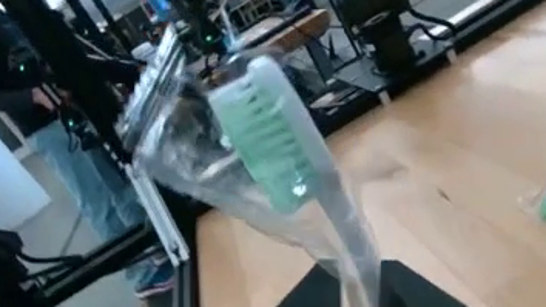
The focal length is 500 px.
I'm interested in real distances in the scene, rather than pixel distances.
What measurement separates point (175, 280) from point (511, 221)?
0.356m

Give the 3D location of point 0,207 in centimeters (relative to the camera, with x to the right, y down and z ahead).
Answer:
(-265.9, 54.2, 511.3)

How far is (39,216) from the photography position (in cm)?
526.8

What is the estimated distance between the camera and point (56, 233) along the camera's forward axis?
4.361 metres

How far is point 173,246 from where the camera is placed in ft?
1.909

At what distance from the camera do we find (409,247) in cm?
36.4

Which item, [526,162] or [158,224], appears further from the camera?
[158,224]

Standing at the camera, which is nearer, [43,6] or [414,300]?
[414,300]

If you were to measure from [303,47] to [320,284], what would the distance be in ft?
6.226

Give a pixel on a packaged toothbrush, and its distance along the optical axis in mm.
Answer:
(261, 131), 112 mm

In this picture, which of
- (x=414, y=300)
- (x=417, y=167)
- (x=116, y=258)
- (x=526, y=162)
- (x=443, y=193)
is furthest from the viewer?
(x=116, y=258)

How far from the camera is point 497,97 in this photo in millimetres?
499

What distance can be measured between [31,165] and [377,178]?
17.812 ft

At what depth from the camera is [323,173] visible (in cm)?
11.2

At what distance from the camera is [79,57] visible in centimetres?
60.6

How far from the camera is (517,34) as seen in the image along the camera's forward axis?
0.621 m

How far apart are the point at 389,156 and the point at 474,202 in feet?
0.517

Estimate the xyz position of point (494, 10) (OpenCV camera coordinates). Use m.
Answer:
(0.323, -0.208, 0.720)
